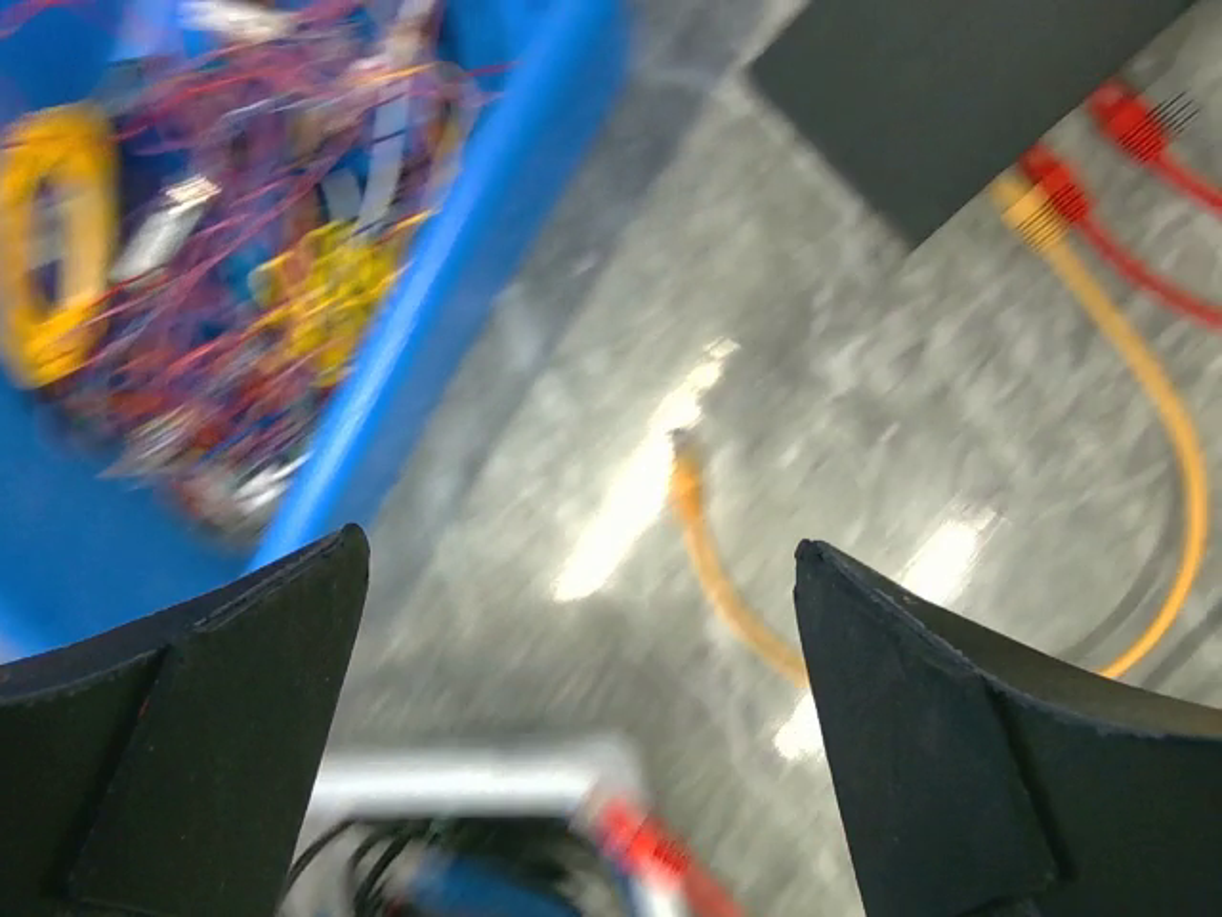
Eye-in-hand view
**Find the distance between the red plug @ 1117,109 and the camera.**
Around 27.4 centimeters

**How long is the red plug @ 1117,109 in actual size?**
Around 3.4 centimeters

